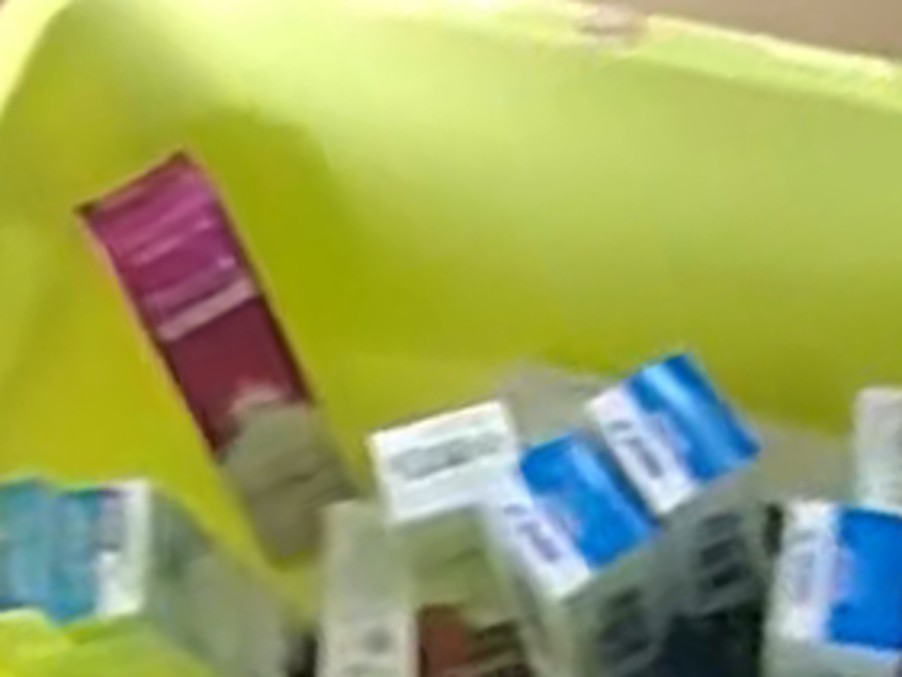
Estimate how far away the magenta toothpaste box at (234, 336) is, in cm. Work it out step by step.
Edge pixels: (117, 187), (317, 551)
Actual size ≈ 17.2 cm
Apparent size = sqrt((317 - 117)^2 + (551 - 187)^2) = 415 px
Focal length ≈ 2300 px
Depth = focal length * actual size / apparent size = 2300 * 17.2 / 415 = 95.3 cm
